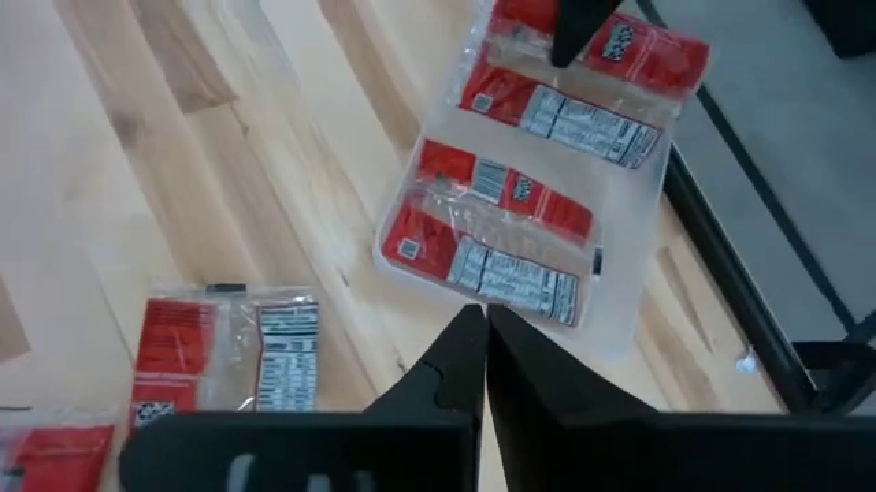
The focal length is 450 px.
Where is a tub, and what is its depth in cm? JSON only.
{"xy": [617, 308], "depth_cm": 37.8}
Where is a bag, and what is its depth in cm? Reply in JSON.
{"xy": [494, 239], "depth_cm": 35.4}
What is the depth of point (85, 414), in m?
0.255
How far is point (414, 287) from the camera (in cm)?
33.2
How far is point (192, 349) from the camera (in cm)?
28.0
